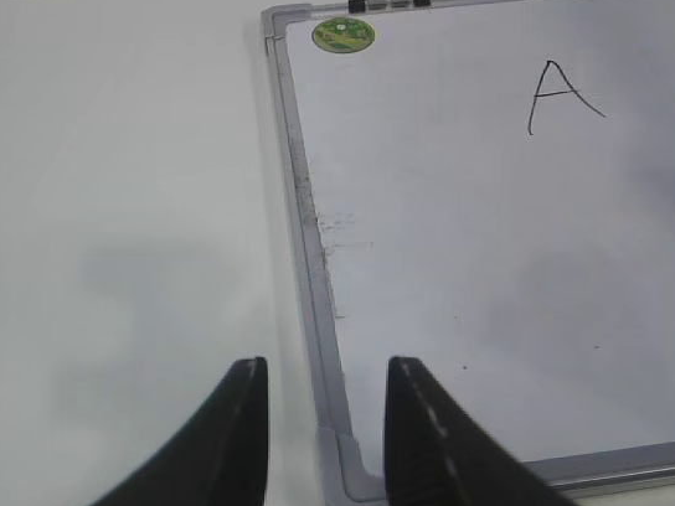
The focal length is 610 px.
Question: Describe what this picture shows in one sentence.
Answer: A small whiteboard with a grey frame and a handwritten letter A lies on a plain white surface, with two dark gripper fingers at the bottom of the view.

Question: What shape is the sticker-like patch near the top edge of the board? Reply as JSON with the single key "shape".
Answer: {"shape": "oval"}

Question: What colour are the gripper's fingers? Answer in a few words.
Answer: Black

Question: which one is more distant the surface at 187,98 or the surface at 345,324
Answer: surface at 187,98

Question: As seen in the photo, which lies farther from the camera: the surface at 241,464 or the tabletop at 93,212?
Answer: tabletop at 93,212

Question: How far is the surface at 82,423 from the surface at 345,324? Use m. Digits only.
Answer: 0.158

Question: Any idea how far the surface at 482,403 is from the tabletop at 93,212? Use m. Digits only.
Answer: 0.291

